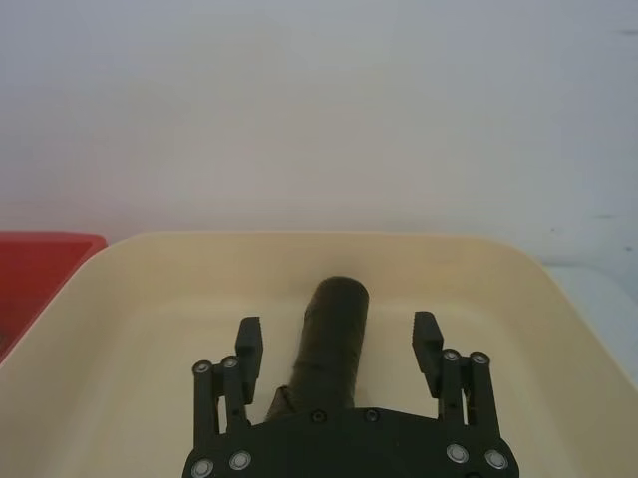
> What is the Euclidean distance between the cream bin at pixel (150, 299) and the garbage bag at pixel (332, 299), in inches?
Roughly 6.4 inches in a straight line.
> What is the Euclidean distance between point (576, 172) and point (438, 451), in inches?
Roughly 14.2 inches in a straight line.
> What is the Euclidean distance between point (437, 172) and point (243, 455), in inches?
Roughly 12.4 inches in a straight line.
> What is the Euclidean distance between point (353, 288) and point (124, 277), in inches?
Roughly 7.4 inches in a straight line.
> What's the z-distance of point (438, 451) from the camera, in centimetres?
I'd estimate 10.2 centimetres.
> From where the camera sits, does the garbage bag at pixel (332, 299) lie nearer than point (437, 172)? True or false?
true
